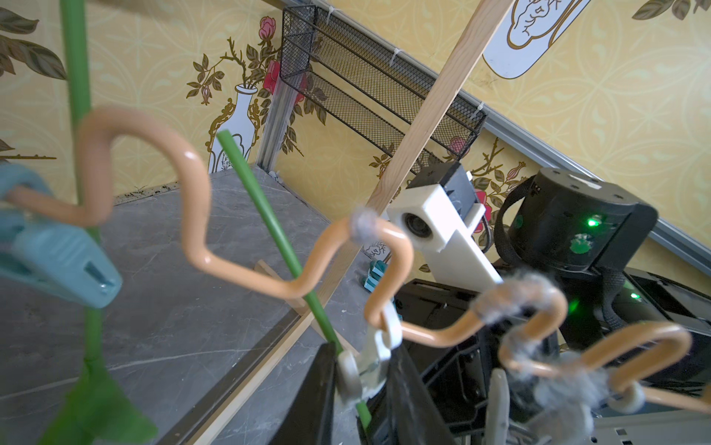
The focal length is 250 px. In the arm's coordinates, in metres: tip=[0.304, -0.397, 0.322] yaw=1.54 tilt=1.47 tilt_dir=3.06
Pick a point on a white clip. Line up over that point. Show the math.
White clip: at (380, 347)
Where the gripper would land: (357, 356)
Error right in the image ≈ 0.001 m
Error up in the image ≈ -0.004 m
Image right, in the arm's axes = (cos(yaw), sin(yaw)) = (cos(1.54), sin(1.54)) = (0.031, 1.000)
Image up, in the arm's axes = (-sin(yaw), cos(yaw)) = (-1.000, 0.031)
Move = error right * image right + error up * image up = 0.001 * (0.031, 1.000) + (-0.004) * (-1.000, 0.031) = (0.004, 0.001) m
New position = tip + move = (0.304, -0.397) + (0.004, 0.001) = (0.308, -0.396) m
Distance to move = sqrt(0.004^2 + 0.001^2) = 0.004 m
Lined up already (within 0.02 m)? 0.004 < 0.02, so yes
